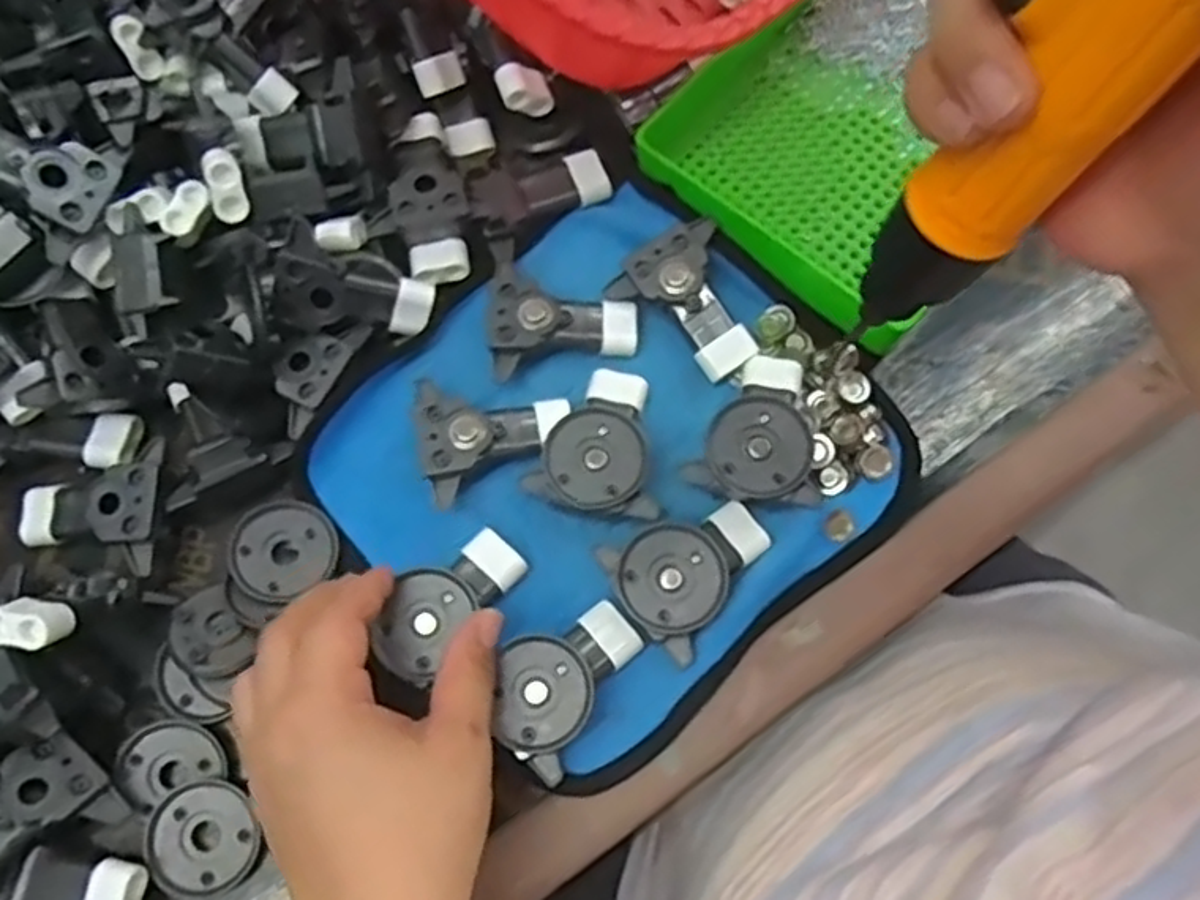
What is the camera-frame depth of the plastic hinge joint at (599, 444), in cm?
37.4
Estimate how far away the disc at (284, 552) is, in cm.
37.4
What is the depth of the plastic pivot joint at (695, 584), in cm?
35.4
